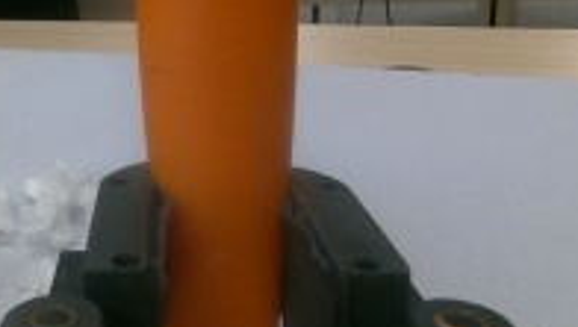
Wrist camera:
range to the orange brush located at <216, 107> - 8 centimeters
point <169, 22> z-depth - 8 centimeters
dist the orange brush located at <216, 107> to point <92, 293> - 3 centimeters
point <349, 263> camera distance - 8 centimeters
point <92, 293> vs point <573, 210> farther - point <573, 210>
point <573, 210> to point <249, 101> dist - 23 centimeters
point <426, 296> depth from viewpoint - 25 centimeters
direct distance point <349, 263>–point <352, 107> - 29 centimeters
